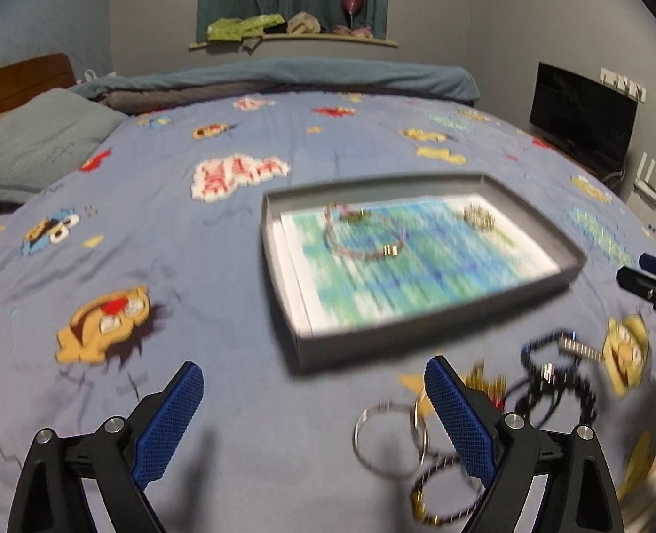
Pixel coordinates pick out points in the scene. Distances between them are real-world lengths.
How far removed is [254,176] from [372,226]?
20.0 centimetres

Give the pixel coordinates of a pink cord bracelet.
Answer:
(365, 236)

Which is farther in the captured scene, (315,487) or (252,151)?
(252,151)

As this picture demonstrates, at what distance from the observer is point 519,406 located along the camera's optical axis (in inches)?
5.87

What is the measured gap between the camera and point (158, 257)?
26.0cm

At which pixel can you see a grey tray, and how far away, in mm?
(438, 323), 175 mm

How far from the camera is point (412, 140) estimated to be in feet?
1.804

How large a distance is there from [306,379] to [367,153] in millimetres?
415

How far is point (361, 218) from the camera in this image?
11.99 inches

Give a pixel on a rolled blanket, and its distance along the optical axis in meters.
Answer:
(292, 79), 0.988 meters

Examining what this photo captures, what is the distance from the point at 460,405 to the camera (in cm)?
7.6

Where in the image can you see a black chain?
[555,387]

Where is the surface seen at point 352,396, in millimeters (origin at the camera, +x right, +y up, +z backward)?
(15, -77, -160)

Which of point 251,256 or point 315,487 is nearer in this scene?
point 315,487

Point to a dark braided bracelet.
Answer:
[445,497]

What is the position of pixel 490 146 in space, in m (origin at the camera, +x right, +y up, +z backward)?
(0.405, 0.304, -0.596)

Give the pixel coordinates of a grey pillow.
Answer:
(33, 147)

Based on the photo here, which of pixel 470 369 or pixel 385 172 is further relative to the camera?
pixel 385 172

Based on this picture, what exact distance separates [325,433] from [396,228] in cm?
21.2

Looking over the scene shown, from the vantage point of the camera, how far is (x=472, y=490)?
0.391 ft

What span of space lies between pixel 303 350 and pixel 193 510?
0.376 ft

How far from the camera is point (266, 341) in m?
0.188

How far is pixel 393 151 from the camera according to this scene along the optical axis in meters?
0.490
